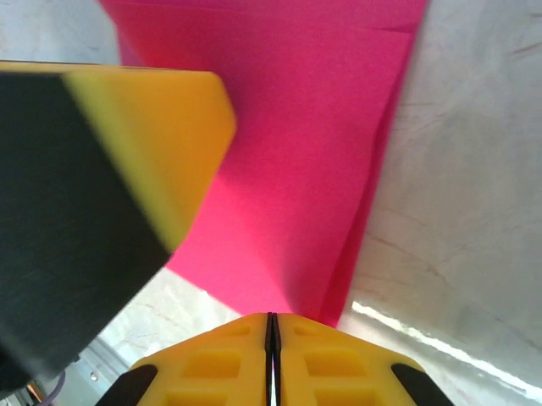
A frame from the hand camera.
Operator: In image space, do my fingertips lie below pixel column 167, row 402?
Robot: No.
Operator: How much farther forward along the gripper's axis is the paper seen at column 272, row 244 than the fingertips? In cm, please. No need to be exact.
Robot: Around 2 centimeters.
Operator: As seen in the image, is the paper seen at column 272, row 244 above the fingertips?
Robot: Yes.
